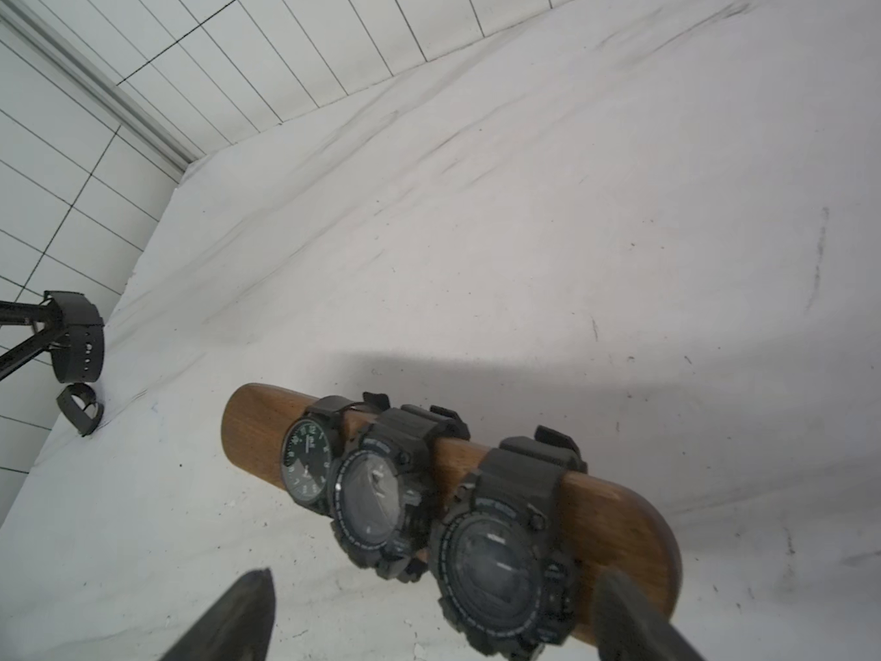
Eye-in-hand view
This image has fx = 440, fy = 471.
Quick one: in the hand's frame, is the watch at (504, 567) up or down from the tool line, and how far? Down 0.021 m.
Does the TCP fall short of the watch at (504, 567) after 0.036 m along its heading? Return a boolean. False
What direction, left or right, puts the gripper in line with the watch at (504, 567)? Right.
